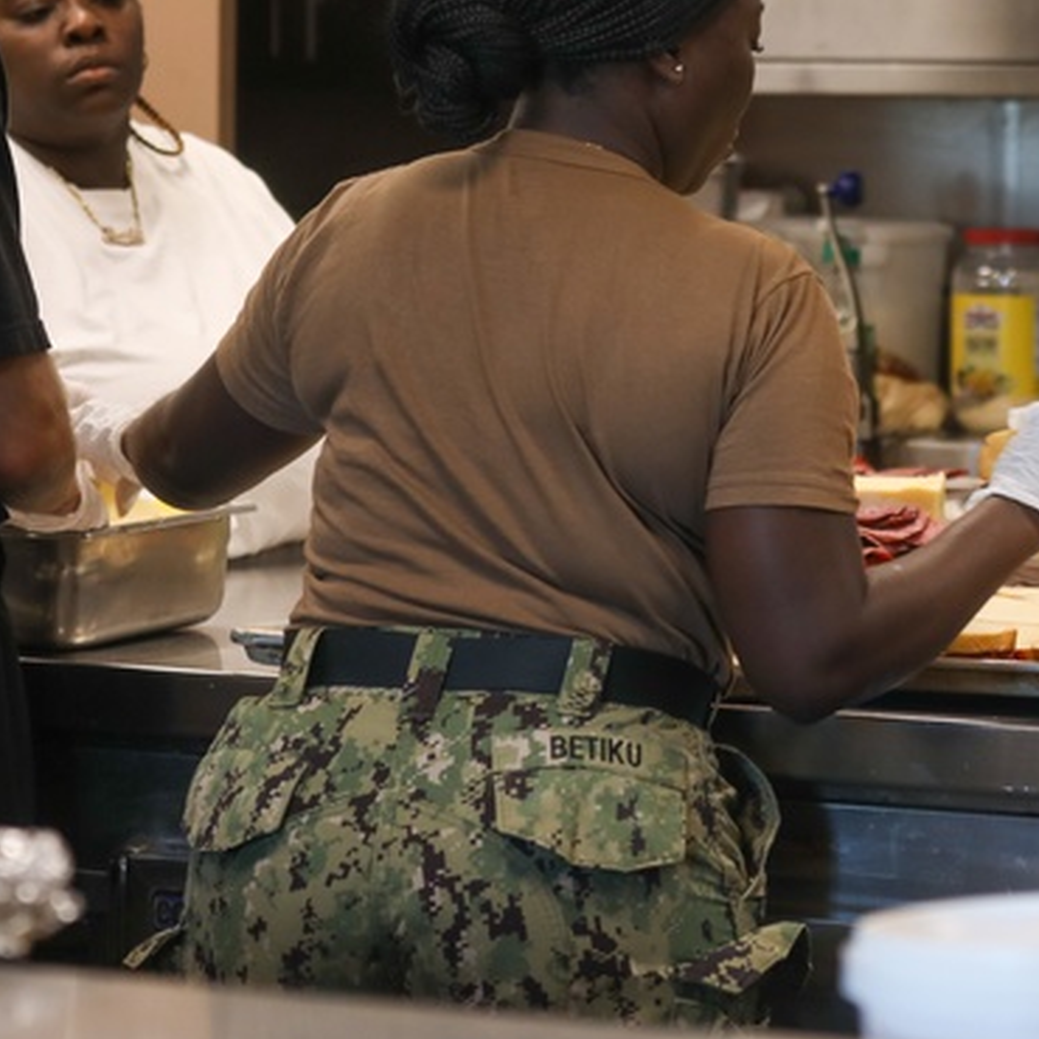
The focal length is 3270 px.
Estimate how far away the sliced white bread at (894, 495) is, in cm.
329.1
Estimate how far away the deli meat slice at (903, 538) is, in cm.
299.6
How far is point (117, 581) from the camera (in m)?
2.963
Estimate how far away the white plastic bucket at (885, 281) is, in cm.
528.1
